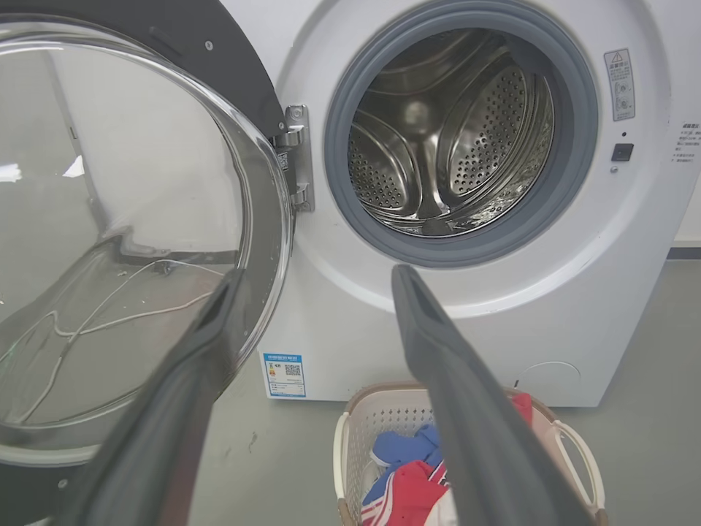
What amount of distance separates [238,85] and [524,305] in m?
0.488

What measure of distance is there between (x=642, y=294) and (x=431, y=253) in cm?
31.4

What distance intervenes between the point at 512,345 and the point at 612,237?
21.8 cm

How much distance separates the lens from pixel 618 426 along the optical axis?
651 millimetres

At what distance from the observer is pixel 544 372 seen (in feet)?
2.030

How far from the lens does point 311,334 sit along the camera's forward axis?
60.1 cm

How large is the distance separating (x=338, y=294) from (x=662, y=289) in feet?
3.238

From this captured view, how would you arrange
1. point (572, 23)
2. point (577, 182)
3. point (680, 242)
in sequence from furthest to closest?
point (680, 242)
point (577, 182)
point (572, 23)

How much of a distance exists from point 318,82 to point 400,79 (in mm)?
381

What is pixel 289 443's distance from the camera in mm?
640

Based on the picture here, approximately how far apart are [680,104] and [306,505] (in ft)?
2.396

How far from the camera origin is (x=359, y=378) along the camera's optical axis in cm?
64.6

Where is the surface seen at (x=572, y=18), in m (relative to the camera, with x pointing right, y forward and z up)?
(0.245, 0.383, 0.270)

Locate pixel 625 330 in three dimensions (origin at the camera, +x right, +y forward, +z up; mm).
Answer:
(430, 566, -106)

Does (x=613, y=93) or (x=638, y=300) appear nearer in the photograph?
(x=613, y=93)

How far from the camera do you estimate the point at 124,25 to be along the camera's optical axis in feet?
0.787

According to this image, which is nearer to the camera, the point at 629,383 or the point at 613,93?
the point at 613,93

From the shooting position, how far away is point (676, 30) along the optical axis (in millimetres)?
367

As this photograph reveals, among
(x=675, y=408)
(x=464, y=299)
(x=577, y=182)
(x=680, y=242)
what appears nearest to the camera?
(x=577, y=182)

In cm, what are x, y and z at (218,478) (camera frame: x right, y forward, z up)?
(-22.0, 58.9, -35.9)

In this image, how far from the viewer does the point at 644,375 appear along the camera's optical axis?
2.456ft

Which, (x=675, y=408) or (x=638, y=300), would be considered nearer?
(x=638, y=300)

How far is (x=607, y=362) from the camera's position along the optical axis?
0.603 metres
